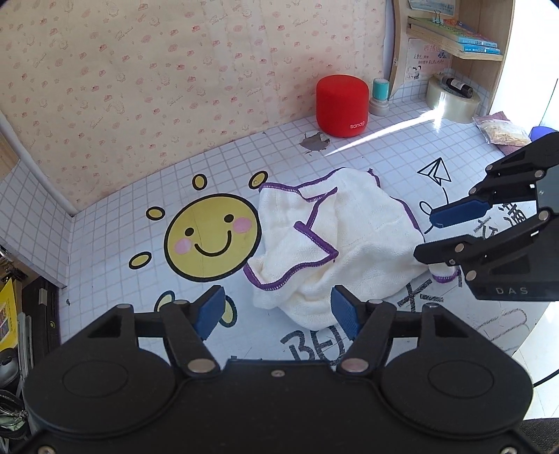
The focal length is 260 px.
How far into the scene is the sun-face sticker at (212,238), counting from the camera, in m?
The camera sees the sun-face sticker at (212,238) at a depth of 0.283 m.
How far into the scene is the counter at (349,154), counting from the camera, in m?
The camera sees the counter at (349,154) at a depth of 0.337 m.
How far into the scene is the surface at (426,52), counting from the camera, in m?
The camera sees the surface at (426,52) at a depth of 0.330 m.
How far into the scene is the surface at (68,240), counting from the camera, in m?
The camera sees the surface at (68,240) at a depth of 0.306 m.
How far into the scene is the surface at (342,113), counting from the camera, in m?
The camera sees the surface at (342,113) at a depth of 0.319 m.
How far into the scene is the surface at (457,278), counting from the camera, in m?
The camera sees the surface at (457,278) at a depth of 0.220 m.
